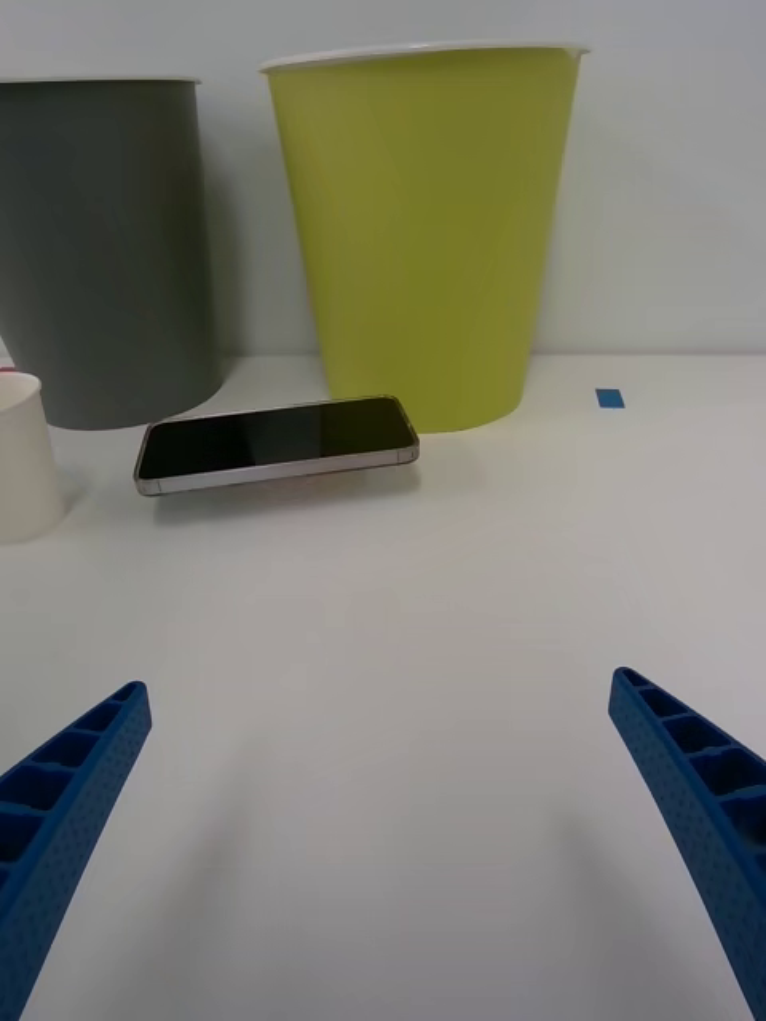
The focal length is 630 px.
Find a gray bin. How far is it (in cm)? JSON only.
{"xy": [104, 267], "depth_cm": 42.4}
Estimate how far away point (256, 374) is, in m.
0.579
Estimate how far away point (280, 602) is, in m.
0.307
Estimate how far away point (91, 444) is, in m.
0.468
